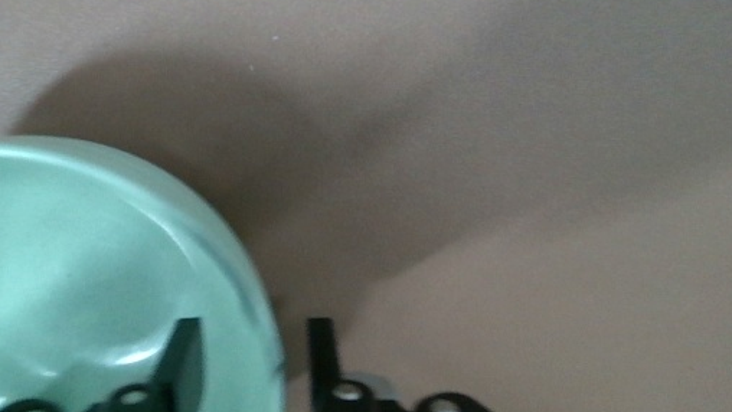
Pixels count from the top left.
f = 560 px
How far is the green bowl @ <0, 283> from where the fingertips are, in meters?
0.093 m
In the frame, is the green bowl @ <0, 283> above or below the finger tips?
above
